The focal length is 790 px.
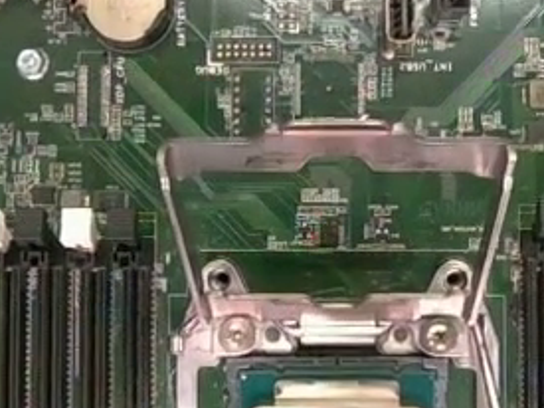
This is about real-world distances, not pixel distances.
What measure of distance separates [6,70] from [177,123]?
0.044m

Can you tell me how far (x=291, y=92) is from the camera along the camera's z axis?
18.8cm

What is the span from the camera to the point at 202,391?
18.6 centimetres

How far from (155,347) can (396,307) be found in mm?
57

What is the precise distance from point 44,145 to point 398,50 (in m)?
0.088

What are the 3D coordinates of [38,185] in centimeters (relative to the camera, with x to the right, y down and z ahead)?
(-5.6, -0.5, 19.2)

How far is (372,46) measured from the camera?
0.187 meters

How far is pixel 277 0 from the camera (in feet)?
0.622

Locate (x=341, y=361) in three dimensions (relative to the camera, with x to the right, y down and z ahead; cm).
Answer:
(1.6, 3.6, 18.1)

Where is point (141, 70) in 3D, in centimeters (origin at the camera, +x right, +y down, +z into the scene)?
(-3.1, -3.2, 19.1)

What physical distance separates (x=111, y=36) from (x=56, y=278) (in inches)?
2.28

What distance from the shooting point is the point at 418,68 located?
0.186 metres

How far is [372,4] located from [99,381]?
11.1cm

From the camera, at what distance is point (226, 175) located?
0.183m

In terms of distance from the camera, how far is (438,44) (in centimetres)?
18.6

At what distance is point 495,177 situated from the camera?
17.8cm

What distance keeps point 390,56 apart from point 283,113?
2.9 centimetres

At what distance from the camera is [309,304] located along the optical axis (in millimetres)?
183
